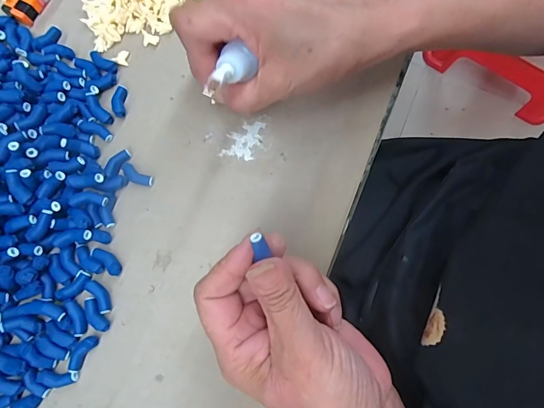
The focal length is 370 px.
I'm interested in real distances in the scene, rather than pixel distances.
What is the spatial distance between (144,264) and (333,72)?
0.18 m

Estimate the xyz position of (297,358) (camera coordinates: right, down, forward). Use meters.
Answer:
(0.012, 0.074, 0.176)

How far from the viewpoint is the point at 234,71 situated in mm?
211

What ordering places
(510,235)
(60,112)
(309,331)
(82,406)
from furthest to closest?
1. (60,112)
2. (82,406)
3. (510,235)
4. (309,331)

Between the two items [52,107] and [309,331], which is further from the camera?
[52,107]

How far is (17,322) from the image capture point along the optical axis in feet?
0.77

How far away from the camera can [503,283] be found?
0.19 meters

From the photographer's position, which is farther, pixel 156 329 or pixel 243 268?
pixel 156 329

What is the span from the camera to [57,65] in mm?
278

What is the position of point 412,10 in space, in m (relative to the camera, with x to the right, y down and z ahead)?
(0.086, -0.118, 0.227)

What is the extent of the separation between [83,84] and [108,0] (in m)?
0.07

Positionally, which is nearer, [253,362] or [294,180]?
[253,362]

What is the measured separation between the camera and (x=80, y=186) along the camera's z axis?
25.2 centimetres

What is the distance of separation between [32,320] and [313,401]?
18.5 cm

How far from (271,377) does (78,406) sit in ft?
0.46

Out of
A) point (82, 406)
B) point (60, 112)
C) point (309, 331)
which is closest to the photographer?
point (309, 331)

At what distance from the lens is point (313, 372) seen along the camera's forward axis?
0.572 ft

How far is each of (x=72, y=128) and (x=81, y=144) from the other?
0.50 inches

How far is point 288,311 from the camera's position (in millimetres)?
184

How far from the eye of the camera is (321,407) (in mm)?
177

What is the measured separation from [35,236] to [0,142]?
7.0cm

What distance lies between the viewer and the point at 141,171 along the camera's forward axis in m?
0.27

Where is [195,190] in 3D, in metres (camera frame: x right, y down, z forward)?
(-0.055, -0.009, 0.266)
